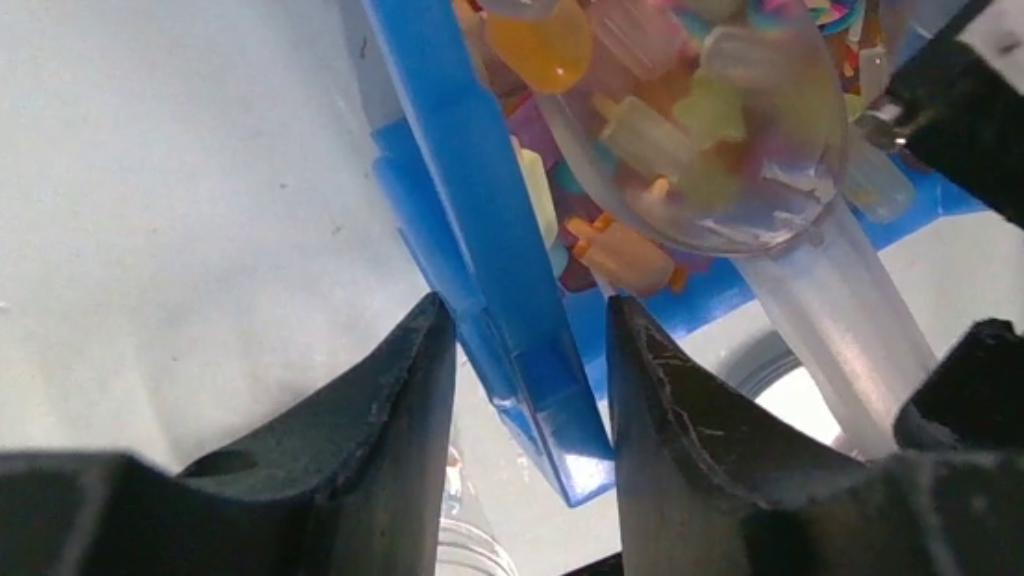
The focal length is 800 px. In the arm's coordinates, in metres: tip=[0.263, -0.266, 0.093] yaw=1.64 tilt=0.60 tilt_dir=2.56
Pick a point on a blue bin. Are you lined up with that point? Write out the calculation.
Blue bin: pixel (530, 332)
Where the gripper would land if lowered straight down: (531, 309)
Gap right in the image ≈ -0.010 m
Gap up in the image ≈ 0.011 m, after correcting for the viewing angle (in raw pixels, the point is below the landing spot)
Image right, in the arm's axes = (cos(yaw), sin(yaw)) = (cos(1.64), sin(1.64)) = (-0.069, 0.998)
Image up, in the arm's axes = (-sin(yaw), cos(yaw)) = (-0.998, -0.069)
Move = gap right · image right + gap up · image up = -0.010 · (-0.069, 0.998) + 0.011 · (-0.998, -0.069) = (-0.010, -0.011) m
Goal = tip + move = (0.263, -0.266) + (-0.010, -0.011) = (0.253, -0.277) m
Distance to move = √((-0.010)² + (-0.011)²) = 0.015 m
Lined up (within 0.02 m)? 0.015 < 0.02, so yes
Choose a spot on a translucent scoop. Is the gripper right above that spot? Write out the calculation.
Translucent scoop: pixel (699, 128)
Where the gripper would land if lowered straight down: (531, 309)
Gap right in the image ≈ 0.038 m
Gap up in the image ≈ 0.028 m
Image right, in the arm's axes = (cos(yaw), sin(yaw)) = (cos(1.64), sin(1.64)) = (-0.069, 0.998)
Image up, in the arm's axes = (-sin(yaw), cos(yaw)) = (-0.998, -0.069)
Move = gap right · image right + gap up · image up = 0.038 · (-0.069, 0.998) + 0.028 · (-0.998, -0.069) = (-0.031, 0.036) m
Goal = tip + move = (0.263, -0.266) + (-0.031, 0.036) = (0.232, -0.230) m
Distance to move = √((-0.031)² + 0.036²) = 0.048 m
Lined up (within 0.02 m)? 0.048 ≥ 0.02, so no
